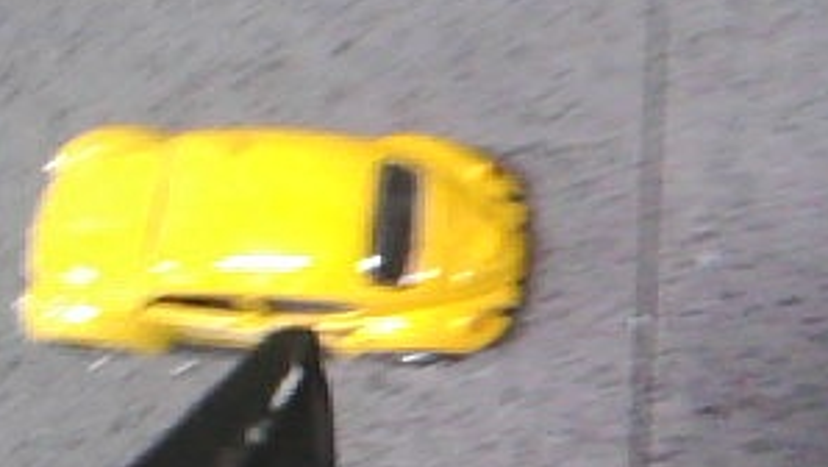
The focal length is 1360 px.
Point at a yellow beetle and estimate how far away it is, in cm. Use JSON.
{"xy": [215, 237], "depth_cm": 27.1}
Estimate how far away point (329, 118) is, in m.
0.320
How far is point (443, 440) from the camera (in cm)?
28.5
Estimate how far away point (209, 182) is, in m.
0.276
